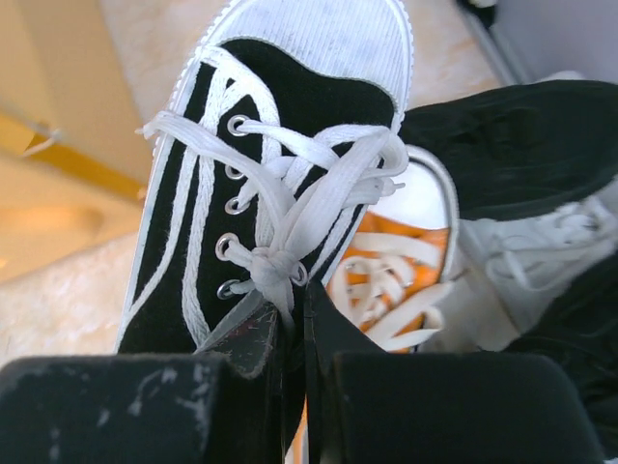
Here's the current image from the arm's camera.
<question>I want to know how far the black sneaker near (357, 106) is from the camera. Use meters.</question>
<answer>0.164 m</answer>
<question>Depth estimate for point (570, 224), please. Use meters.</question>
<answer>0.288 m</answer>
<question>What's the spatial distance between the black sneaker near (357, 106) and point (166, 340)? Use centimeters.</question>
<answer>12.2 cm</answer>
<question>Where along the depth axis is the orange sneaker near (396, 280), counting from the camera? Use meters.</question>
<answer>0.244 m</answer>
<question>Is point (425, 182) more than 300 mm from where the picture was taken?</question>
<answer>no</answer>
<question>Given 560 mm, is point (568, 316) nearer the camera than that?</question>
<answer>yes</answer>
